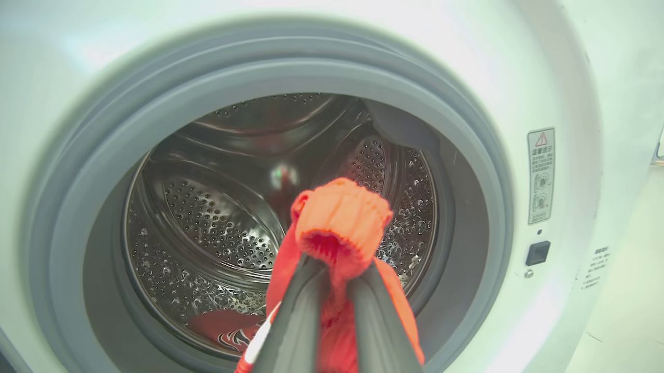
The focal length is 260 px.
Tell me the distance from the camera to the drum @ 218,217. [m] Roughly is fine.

Roughly 0.47 m.

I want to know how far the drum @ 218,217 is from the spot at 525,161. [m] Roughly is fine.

Roughly 0.46 m.

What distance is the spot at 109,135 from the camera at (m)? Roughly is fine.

Roughly 0.10 m.

